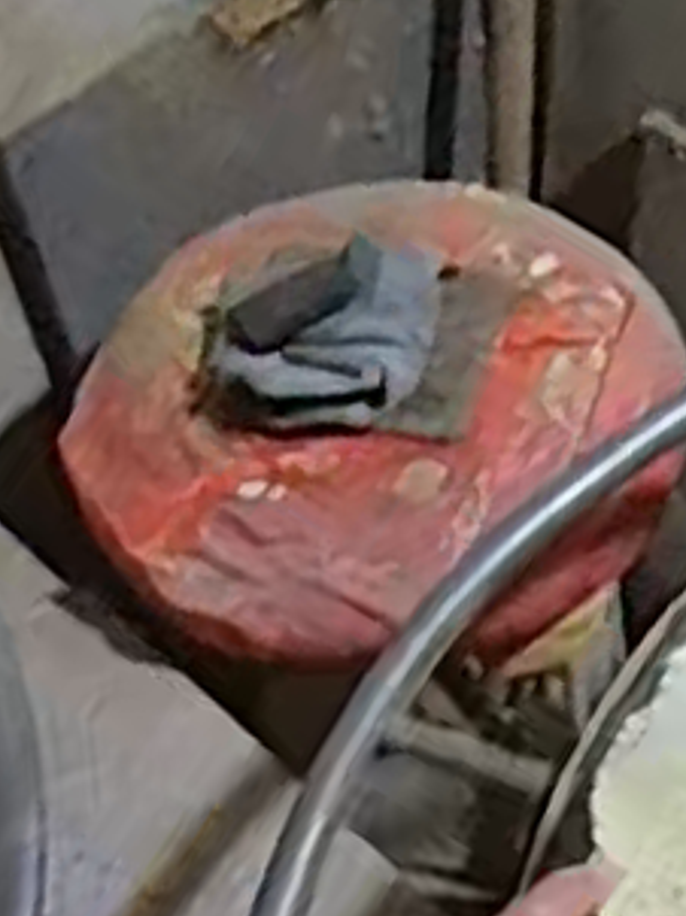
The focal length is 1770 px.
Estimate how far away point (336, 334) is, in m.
0.92
